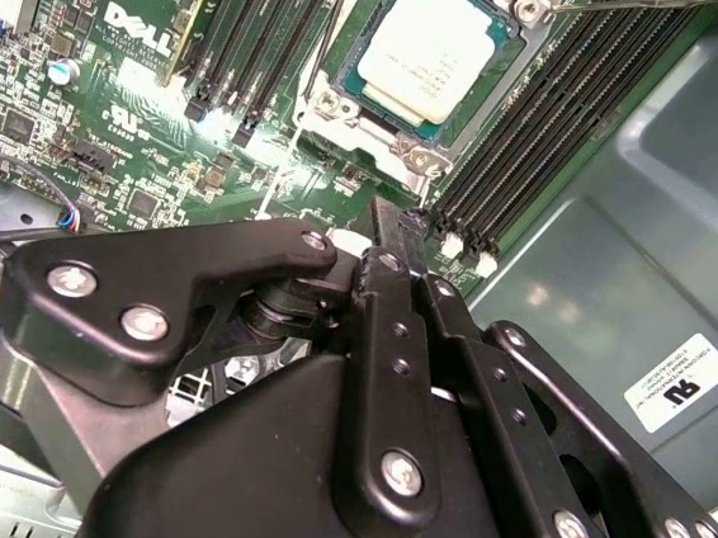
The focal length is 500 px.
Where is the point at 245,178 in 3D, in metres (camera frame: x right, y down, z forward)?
(-0.052, -0.041, 0.226)

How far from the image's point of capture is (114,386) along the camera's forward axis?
65 mm

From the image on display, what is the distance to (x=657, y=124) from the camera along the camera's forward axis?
20.9 cm

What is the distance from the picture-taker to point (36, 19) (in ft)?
0.61

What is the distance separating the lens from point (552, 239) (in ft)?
0.76

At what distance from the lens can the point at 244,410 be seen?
6.9 centimetres

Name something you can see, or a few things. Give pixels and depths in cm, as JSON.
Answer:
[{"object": "cpu", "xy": [434, 46], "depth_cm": 19.0}, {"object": "thin locking lever", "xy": [636, 3], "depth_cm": 14.9}]

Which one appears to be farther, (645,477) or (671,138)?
(671,138)

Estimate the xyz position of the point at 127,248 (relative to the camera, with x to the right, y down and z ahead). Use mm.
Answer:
(-37, -3, 79)

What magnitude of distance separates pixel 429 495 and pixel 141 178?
20.6cm

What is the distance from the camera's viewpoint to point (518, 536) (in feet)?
0.22

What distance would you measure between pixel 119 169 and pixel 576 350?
20.5cm

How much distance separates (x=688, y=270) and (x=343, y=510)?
151 millimetres

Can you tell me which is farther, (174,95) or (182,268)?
(174,95)

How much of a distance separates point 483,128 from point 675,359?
11.7 centimetres

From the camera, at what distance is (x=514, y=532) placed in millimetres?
69

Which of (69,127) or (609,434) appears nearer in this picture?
(609,434)

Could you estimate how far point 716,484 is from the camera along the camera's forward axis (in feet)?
0.42
